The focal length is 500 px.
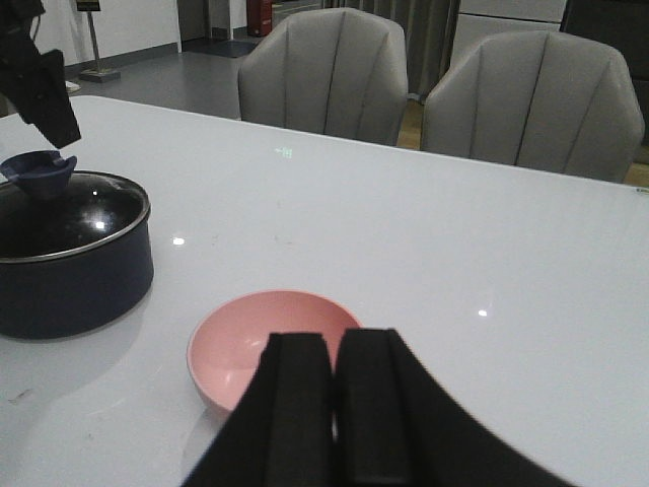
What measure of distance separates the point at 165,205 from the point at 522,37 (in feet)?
3.17

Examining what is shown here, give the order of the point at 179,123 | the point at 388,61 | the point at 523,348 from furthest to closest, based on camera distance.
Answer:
the point at 388,61
the point at 179,123
the point at 523,348

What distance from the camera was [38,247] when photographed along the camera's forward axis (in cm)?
41.2

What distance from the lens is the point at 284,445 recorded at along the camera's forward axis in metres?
0.08

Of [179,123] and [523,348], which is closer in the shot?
[523,348]

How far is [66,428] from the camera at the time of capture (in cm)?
36.8

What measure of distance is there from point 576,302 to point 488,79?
32.32 inches

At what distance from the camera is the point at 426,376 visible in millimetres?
95

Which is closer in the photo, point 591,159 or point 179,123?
point 179,123

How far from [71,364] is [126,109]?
0.74m

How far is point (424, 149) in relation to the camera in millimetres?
1226

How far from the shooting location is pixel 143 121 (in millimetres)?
971

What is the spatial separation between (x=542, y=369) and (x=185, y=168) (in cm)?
58.0

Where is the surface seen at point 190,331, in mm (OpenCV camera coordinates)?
(-122, 92, 465)

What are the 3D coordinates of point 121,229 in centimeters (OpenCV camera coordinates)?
(-17.7, -0.2, 44.4)

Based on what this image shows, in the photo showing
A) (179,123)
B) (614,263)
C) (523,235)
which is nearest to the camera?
(614,263)

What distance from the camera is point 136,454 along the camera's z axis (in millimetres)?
352

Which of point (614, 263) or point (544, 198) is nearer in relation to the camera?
point (614, 263)

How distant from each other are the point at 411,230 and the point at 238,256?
0.23 m

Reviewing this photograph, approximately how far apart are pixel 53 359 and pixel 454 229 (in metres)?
0.47

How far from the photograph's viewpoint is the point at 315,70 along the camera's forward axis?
1392mm

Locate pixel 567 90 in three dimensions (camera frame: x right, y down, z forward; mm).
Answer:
(564, -323, 1156)

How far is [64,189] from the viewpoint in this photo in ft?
1.54
